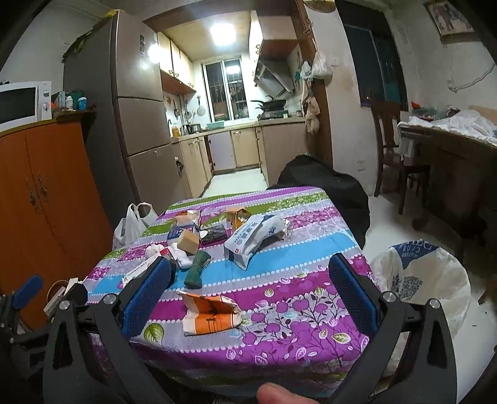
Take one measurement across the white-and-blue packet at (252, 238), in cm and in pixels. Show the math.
True size ≈ 13.3 cm
Opposite edges: (229, 260), (279, 215)
Size in pixels = √((279 - 229)² + (260 - 215)²) = 67 px
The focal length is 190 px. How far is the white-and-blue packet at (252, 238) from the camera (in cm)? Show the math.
Depth = focal length · true size / size in pixels = 190 · 13.3 / 67 = 37.7 cm
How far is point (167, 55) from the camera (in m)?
1.617
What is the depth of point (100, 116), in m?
0.699
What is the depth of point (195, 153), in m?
2.143
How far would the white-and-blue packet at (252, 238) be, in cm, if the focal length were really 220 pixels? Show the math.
Depth = focal length · true size / size in pixels = 220 · 13.3 / 67 = 43.7 cm
